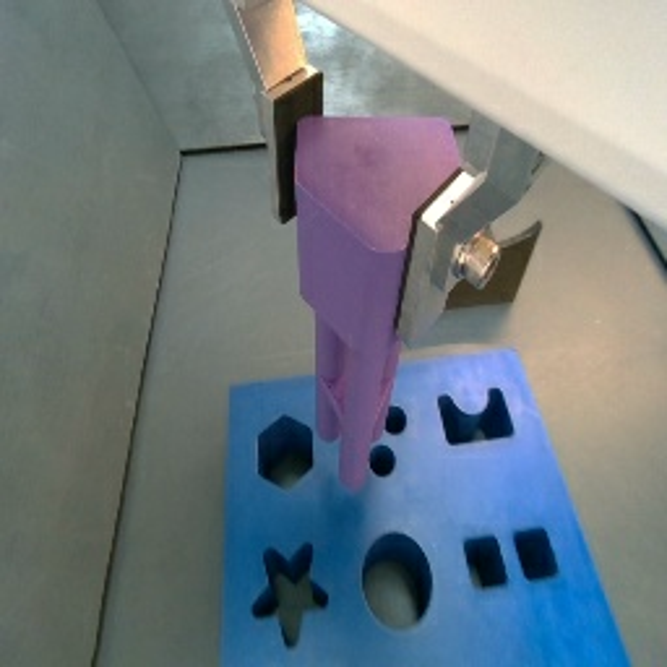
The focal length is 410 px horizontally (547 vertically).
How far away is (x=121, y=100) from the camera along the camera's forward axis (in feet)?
1.543

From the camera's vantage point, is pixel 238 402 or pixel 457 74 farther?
pixel 238 402

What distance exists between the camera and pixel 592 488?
1.053 ft

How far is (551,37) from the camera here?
0.061m

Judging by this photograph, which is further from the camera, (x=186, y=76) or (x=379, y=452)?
(x=186, y=76)

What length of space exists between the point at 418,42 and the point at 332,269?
74 mm

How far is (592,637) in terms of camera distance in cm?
23.1

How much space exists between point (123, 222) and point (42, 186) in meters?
0.075

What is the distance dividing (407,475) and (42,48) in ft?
1.489

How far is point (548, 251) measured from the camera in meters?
0.442

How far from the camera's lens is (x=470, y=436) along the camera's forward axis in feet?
1.054

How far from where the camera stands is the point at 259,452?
0.964 ft

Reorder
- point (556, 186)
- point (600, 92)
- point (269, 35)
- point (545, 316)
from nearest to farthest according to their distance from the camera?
point (600, 92), point (269, 35), point (545, 316), point (556, 186)

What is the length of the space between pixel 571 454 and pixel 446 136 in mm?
283

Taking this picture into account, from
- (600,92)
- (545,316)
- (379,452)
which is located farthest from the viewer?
(545,316)

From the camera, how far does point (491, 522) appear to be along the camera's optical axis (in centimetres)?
26.2

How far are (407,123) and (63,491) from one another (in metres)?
0.297

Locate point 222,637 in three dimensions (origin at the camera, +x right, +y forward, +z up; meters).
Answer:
(-0.060, 0.236, -0.131)

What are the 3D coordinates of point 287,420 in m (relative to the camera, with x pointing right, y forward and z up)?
(-0.028, 0.305, -0.047)

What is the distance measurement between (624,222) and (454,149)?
0.442 meters

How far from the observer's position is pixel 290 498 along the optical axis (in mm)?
273

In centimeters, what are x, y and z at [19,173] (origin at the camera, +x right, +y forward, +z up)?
(-25.7, 33.9, 10.3)

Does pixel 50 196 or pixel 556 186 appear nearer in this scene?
pixel 50 196
